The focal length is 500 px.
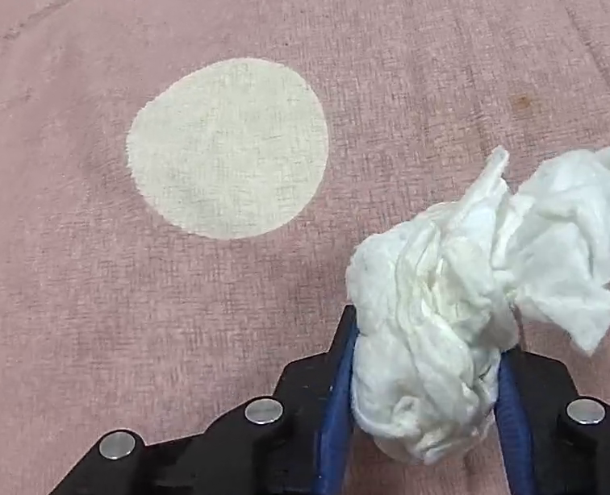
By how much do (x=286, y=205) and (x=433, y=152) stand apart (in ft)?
0.169

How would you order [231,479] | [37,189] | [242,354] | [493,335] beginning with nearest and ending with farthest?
1. [231,479]
2. [493,335]
3. [242,354]
4. [37,189]

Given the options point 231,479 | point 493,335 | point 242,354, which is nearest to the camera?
point 231,479

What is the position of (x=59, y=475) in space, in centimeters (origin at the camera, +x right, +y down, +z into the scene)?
(-7.4, 6.5, 11.9)

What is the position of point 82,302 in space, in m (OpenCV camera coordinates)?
(-0.072, 0.019, 0.146)

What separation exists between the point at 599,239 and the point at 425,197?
0.267ft

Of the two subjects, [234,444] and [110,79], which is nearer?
[234,444]

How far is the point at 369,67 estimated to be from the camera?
0.172m

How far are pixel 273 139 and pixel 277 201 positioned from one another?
23mm

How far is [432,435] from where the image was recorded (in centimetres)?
8.9

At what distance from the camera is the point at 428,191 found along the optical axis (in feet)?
0.511

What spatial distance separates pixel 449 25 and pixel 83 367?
0.580 ft

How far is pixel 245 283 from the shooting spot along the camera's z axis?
15.0 cm

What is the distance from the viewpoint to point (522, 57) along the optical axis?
0.161m

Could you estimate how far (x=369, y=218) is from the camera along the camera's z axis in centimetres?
15.6

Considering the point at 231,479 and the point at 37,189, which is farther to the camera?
the point at 37,189

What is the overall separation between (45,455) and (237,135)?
0.398 ft

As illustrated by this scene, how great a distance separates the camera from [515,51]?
16.2 cm

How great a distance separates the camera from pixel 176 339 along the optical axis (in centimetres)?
14.2

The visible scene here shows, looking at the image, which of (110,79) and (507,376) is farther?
(110,79)

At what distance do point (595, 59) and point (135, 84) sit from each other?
181mm

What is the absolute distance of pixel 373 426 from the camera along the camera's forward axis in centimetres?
9.1

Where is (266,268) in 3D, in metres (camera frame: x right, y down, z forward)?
(-0.012, 0.006, 0.152)
